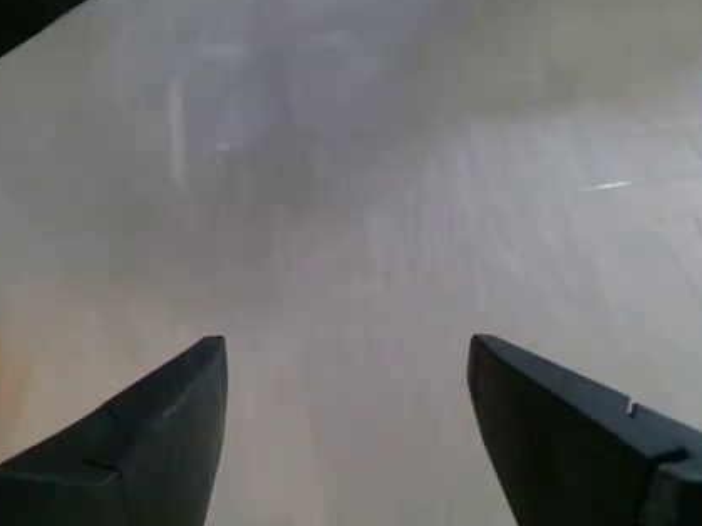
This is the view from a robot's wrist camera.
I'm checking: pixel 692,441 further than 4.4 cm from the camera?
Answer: Yes
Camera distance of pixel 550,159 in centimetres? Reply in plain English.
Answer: Roughly 28.7 cm.
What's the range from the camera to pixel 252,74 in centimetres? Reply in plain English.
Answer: I'd estimate 31.8 cm.
